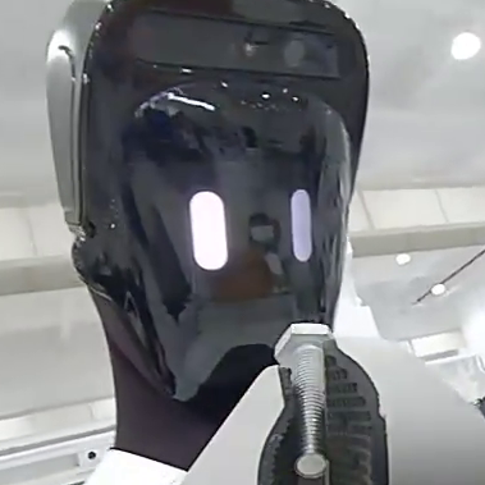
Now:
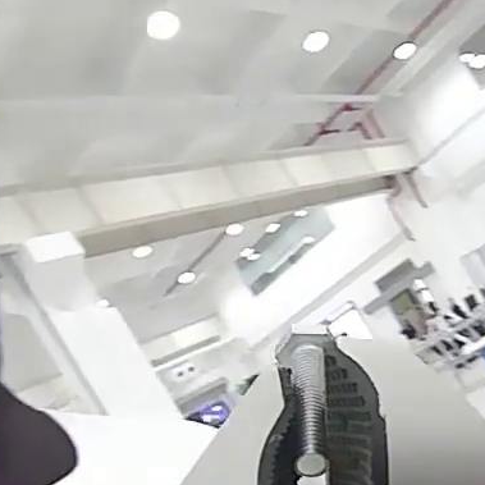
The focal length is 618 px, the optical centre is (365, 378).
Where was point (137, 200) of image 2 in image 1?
[416, 211]
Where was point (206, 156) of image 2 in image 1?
out of view
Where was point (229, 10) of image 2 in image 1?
out of view
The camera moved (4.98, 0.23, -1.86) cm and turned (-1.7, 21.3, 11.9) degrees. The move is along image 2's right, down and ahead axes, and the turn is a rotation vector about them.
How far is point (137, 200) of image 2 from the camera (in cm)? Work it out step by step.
Same point in image 1: (416, 211)
Lens distortion: small
With the camera's turn undone = (416, 211) rotated by (1.7, -21.3, -11.9) degrees = (141, 200)
Shift in x = 141 - 137 = 4 px, too small to triangulate
Estimated depth ≈ 589.9 cm
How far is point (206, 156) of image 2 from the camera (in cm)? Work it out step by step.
Same point in image 1: out of view, so can't triangulate
Estimated depth ≈ 666.6 cm
